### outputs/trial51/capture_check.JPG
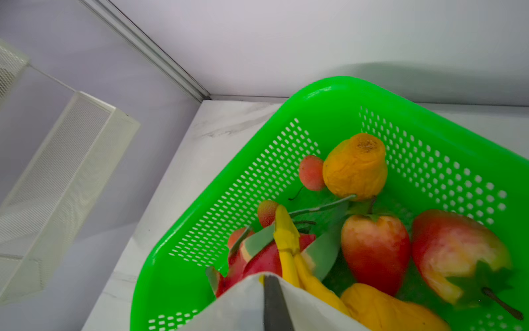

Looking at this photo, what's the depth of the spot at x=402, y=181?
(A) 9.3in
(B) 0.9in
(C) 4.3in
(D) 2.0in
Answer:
(A) 9.3in
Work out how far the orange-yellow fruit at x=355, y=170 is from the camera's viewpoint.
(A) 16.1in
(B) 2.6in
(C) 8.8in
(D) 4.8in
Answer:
(C) 8.8in
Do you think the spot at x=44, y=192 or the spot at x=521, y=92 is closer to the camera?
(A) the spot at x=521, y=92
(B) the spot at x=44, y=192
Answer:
(A) the spot at x=521, y=92
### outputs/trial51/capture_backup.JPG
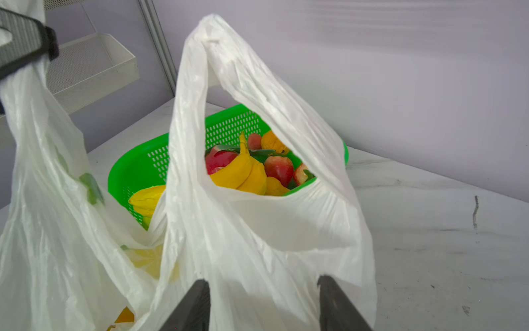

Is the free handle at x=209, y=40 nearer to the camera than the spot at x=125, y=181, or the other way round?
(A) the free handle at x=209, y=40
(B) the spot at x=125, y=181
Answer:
(A) the free handle at x=209, y=40
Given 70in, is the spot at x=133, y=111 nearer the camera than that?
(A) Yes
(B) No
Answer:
(A) Yes
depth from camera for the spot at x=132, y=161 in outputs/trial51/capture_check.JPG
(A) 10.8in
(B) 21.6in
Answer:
(B) 21.6in
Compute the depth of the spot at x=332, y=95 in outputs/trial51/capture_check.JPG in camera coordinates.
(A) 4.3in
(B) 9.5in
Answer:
(B) 9.5in
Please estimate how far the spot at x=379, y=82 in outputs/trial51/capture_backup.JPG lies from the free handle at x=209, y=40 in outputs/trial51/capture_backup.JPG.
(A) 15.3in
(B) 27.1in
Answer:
(A) 15.3in
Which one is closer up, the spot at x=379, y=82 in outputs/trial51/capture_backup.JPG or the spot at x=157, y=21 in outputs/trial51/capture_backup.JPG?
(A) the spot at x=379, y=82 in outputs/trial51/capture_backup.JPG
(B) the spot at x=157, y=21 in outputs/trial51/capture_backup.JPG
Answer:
(A) the spot at x=379, y=82 in outputs/trial51/capture_backup.JPG
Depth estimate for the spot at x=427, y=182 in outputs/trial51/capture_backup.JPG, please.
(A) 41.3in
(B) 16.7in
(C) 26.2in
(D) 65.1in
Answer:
(B) 16.7in
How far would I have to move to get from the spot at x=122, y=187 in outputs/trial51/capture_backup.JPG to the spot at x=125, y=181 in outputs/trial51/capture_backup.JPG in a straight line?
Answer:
0.9in.
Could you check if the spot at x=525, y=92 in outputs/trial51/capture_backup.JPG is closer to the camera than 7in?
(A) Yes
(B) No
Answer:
(B) No
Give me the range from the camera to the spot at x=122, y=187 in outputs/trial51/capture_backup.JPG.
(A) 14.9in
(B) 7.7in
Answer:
(A) 14.9in
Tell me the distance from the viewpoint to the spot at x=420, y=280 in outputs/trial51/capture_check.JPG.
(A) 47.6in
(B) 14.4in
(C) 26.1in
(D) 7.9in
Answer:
(D) 7.9in
